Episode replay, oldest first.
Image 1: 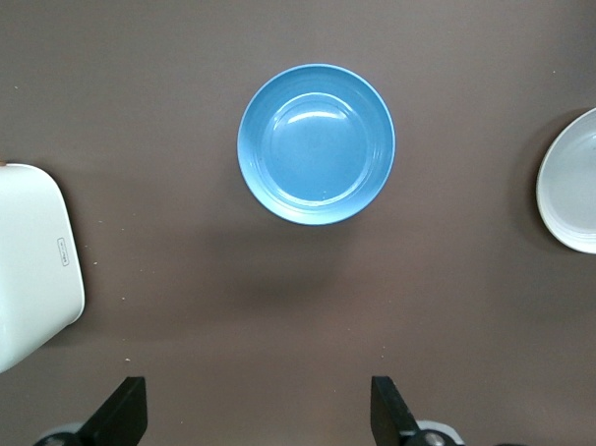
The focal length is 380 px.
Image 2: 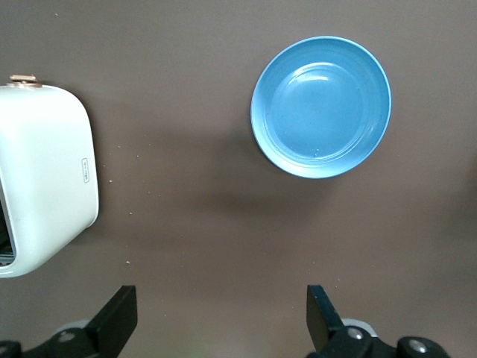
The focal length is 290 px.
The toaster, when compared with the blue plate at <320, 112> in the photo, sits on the left.
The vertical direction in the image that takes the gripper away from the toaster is down.
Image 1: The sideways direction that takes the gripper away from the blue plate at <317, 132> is left.
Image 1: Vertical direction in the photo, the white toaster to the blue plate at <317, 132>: up.
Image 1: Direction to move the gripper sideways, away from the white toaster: right.
